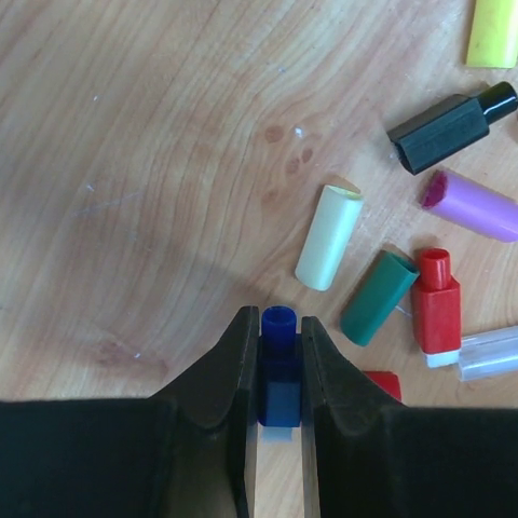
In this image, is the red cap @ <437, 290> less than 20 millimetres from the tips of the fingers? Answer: No.
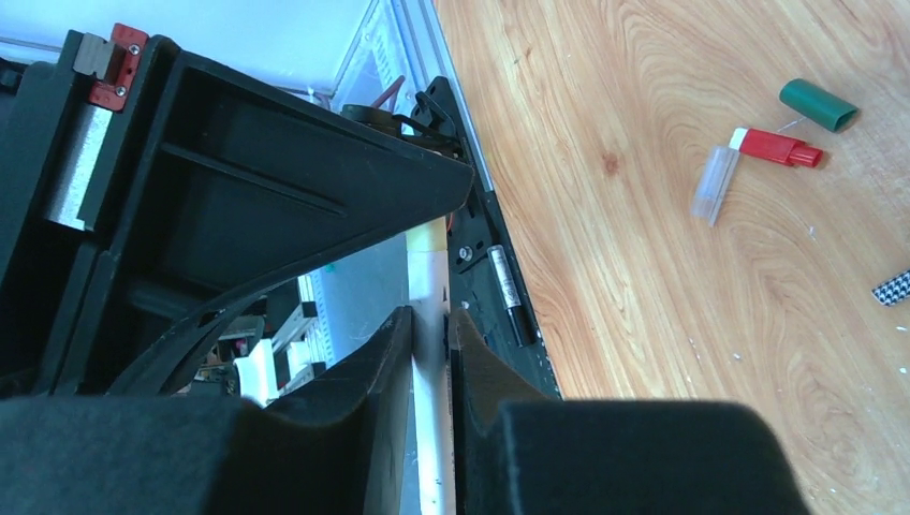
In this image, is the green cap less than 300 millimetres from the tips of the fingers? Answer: Yes.
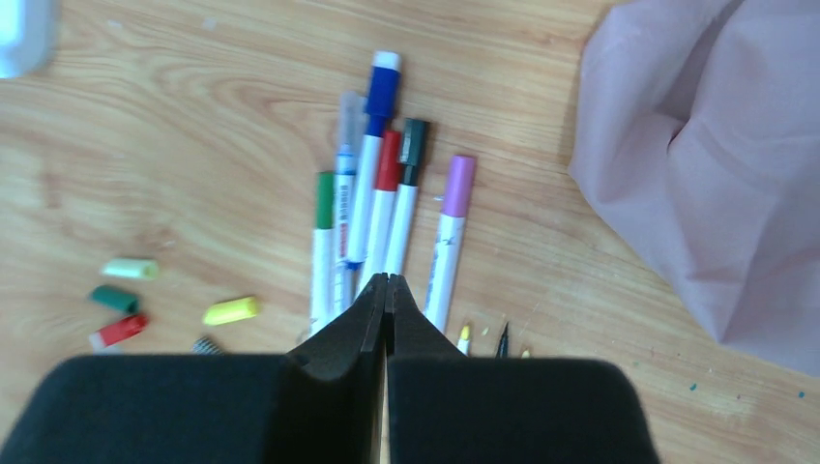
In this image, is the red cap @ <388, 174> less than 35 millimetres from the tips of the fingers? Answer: No.
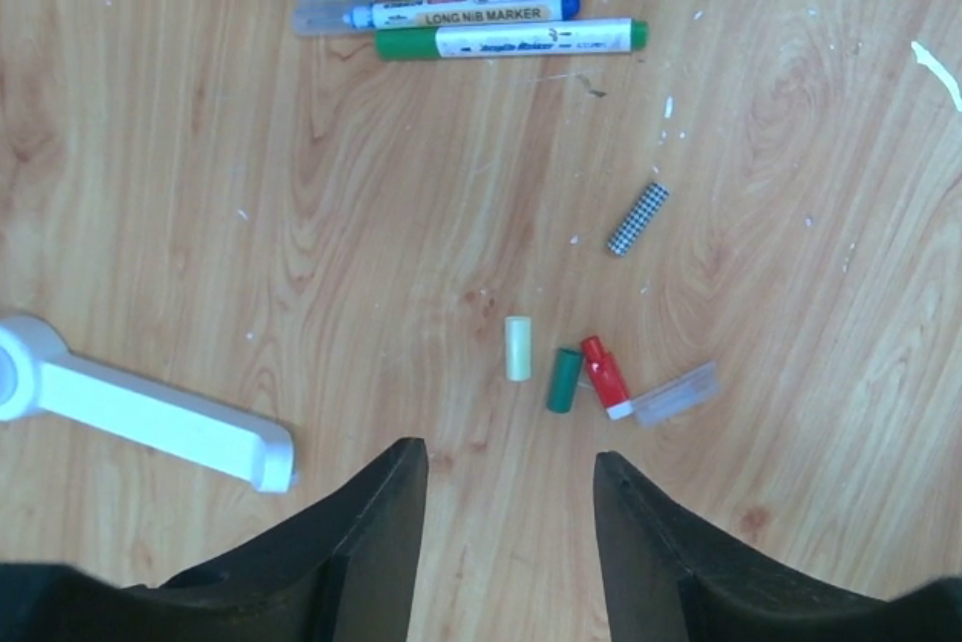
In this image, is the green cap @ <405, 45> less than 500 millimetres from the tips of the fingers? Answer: Yes.
